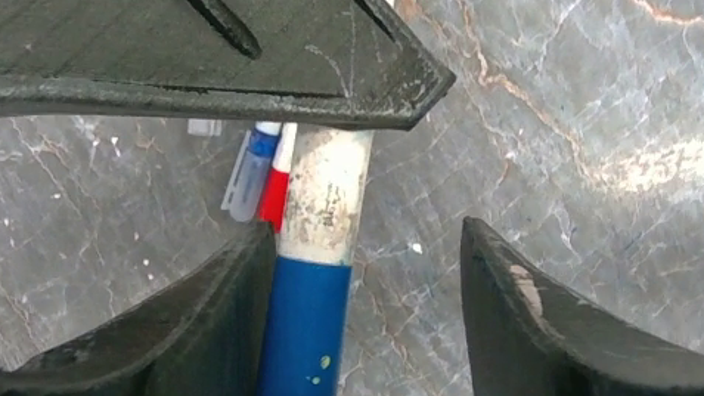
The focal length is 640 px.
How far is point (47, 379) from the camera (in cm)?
6.2
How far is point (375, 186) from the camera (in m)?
0.286
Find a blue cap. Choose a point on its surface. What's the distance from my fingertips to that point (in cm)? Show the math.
Where the fingertips would meet: at (367, 232), depth ~ 14.9 cm
Blue cap: at (298, 371), depth ~ 11.5 cm
Forward = object depth - fingertip depth = 11.5 - 14.9 = -3.4 cm
Right of the fingertips ~ -1.2 cm
Down from the fingertips ~ 2.1 cm
Straight-line distance = sqrt(forward**2 + right**2 + down**2) = sqrt((-3.4)**2 + (-1.2)**2 + 2.1**2) = 4.2 cm
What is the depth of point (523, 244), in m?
0.278
